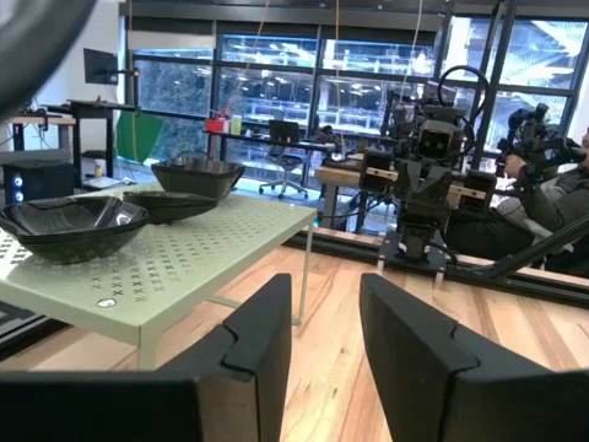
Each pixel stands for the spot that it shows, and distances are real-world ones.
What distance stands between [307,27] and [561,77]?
241.6 cm

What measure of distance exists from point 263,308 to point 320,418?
0.319 metres

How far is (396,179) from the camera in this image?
0.595 metres

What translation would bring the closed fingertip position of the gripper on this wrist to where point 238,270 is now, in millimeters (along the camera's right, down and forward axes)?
(-52, 17, 191)

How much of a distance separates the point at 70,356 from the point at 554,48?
4415 millimetres

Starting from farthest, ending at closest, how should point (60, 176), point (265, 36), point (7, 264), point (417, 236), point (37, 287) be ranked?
point (265, 36) → point (60, 176) → point (417, 236) → point (7, 264) → point (37, 287)

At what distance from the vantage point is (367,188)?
624 millimetres

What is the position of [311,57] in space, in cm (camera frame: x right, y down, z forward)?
(16.7, -167.2, 406.8)

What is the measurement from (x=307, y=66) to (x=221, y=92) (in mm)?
1000

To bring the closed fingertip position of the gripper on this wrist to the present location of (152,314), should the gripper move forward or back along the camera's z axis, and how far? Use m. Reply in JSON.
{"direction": "forward", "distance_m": 0.097}

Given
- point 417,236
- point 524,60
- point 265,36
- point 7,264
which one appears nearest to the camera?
point 7,264

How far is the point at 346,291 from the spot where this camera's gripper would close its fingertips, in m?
0.534

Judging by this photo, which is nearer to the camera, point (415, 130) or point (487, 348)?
point (487, 348)

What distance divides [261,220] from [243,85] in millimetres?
4202

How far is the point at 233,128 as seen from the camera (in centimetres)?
442.1

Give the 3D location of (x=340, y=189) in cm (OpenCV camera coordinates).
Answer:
(25.6, -17.4, 223.0)

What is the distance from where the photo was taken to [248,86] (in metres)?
4.303

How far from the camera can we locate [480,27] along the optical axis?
3.702m

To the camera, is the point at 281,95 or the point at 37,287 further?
the point at 281,95

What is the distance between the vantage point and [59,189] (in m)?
3.194

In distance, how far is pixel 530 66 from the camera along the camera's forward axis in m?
3.662

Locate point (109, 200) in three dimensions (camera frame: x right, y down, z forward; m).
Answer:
(-0.147, -0.016, 0.314)

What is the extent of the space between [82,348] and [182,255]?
0.698 feet

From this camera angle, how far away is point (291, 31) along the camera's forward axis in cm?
407.4

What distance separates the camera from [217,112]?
444.0cm

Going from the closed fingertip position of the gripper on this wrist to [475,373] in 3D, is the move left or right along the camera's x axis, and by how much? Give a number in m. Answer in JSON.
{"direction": "right", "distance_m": 0.016}
